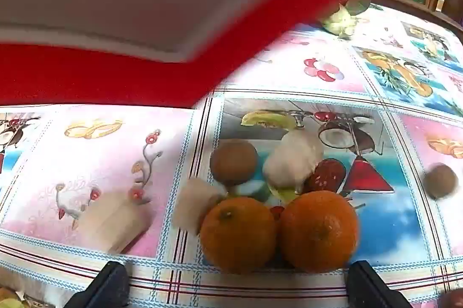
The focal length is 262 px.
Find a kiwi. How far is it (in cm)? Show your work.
Location: (233, 161)
Edges: (215, 180), (251, 144)
Size in the image = √((251 − 215)² + (180 − 144)²) = 51 px
True size ≈ 2.6 cm
Depth = focal length × true size ÷ size in the image = 262 × 2.6 ÷ 51 = 13.4 cm
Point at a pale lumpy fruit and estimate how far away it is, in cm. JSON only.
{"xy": [293, 159], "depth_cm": 14.6}
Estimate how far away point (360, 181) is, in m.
0.143
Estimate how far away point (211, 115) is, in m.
0.176
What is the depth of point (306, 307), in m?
0.103
